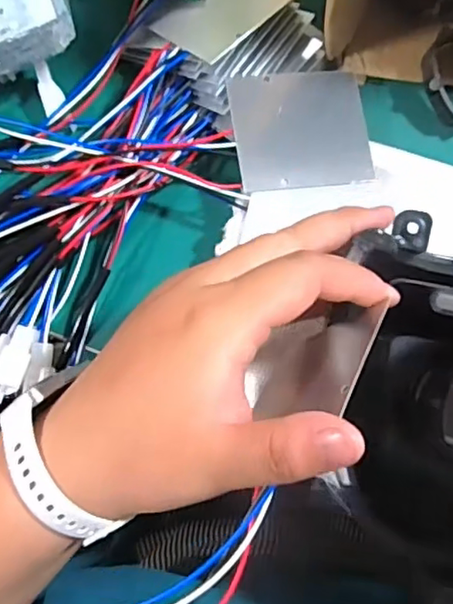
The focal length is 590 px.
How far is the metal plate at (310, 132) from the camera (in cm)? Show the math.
Endpoints: (234, 137), (365, 123)
Physical size: about 6.7 cm
Size in the image = sqrt((365 - 234)^2 + (137 - 123)^2) = 132 px
Depth = focal length * physical size / size in the image = 590 * 6.7 / 132 = 29.9 cm
